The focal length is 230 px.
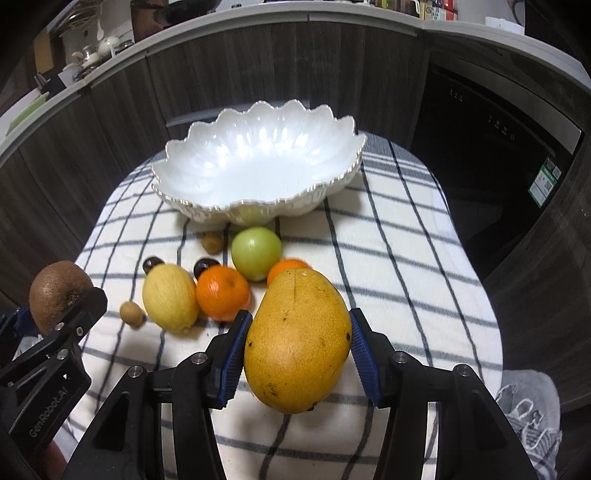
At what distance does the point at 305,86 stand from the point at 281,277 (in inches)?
30.56

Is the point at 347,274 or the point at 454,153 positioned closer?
the point at 347,274

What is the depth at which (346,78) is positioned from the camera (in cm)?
58.8

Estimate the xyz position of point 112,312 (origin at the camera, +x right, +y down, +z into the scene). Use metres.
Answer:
(-0.216, 0.068, 0.192)

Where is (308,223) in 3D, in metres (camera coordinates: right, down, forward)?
(0.011, -0.035, 0.261)

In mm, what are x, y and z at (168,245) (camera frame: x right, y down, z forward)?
(-161, -11, 249)

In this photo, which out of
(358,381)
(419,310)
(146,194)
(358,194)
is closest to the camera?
(358,381)

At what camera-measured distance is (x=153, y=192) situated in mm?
316

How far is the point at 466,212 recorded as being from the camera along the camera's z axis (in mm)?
809

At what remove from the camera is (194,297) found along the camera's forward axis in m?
0.174

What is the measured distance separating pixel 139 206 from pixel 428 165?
81.1cm

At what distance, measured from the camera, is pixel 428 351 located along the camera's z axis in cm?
16.6

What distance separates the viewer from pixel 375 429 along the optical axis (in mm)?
131

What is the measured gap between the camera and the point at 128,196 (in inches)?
12.48

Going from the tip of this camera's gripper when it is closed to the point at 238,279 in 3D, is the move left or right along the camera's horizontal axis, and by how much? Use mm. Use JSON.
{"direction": "left", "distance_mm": 52}

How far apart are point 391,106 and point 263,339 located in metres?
0.879

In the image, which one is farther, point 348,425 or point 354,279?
point 354,279

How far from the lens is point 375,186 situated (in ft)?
0.975

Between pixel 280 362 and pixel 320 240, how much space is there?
176mm

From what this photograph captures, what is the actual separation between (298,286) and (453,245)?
0.230 metres

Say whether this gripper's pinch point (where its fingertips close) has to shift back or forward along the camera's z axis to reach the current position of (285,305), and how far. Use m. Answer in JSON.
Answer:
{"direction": "back", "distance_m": 0.031}

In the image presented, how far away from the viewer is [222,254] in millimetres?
237

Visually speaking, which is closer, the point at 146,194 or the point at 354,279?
the point at 354,279

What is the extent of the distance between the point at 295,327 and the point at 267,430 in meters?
0.117

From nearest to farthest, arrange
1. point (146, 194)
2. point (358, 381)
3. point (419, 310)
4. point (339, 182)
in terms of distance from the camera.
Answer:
point (358, 381), point (419, 310), point (339, 182), point (146, 194)

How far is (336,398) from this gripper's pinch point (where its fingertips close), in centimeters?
8.5

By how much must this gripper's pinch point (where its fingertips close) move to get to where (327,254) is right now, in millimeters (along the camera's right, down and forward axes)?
(28, -36, 105)
